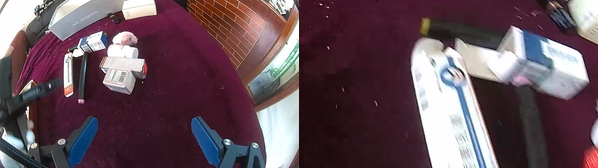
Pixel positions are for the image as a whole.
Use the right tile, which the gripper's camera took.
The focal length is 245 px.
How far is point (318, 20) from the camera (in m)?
0.17
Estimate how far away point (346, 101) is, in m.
0.15
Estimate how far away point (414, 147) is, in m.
0.16
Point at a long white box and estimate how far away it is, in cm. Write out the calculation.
Location: (458, 138)
Edges: (428, 151), (487, 132)
Apparent size = sqrt((487 - 428)**2 + (151 - 132)**2) = 62 px
Actual size ~ 3.9 cm
Depth = focal length * actual size / apparent size = 245 * 3.9 / 62 = 15.4 cm
